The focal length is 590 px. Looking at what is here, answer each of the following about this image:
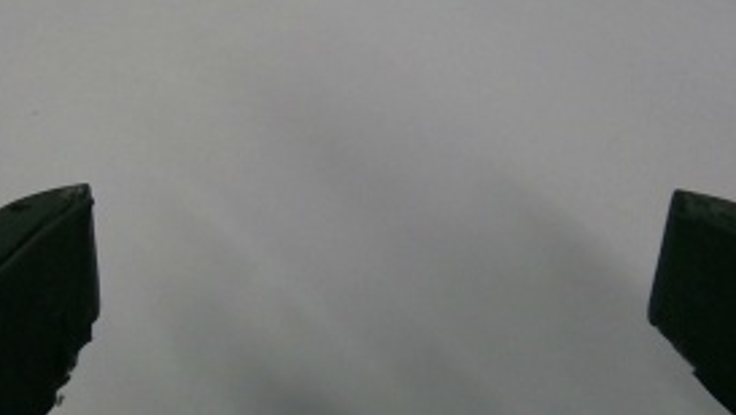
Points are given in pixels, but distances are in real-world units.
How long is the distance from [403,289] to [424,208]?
24 millimetres

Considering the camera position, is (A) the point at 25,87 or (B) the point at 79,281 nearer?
(B) the point at 79,281

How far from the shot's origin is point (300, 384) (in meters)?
0.14

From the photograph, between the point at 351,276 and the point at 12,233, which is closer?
the point at 12,233

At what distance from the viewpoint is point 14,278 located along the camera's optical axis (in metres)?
0.07

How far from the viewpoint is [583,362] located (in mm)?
141

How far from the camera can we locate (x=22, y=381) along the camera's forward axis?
0.07m

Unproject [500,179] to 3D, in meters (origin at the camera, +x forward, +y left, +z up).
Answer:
(0.165, -0.036, 0.008)

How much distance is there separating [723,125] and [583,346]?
8.4cm

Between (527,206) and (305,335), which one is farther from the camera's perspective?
(527,206)

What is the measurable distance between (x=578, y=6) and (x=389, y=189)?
0.327ft

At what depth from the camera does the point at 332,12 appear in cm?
19.6

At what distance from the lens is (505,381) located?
13.8cm

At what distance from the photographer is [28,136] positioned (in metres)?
0.17

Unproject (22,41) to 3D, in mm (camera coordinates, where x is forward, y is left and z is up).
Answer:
(185, 117, 56)

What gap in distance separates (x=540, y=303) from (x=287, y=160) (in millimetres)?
76

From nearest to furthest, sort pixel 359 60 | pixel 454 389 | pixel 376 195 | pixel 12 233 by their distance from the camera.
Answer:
1. pixel 12 233
2. pixel 454 389
3. pixel 376 195
4. pixel 359 60

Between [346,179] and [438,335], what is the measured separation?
0.05 metres

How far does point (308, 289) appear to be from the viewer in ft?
0.48

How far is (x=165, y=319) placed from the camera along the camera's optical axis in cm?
14.0

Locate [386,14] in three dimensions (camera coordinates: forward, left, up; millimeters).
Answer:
(196, -6, 66)

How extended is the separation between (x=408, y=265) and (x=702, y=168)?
0.09m

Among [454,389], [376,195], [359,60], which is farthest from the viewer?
[359,60]
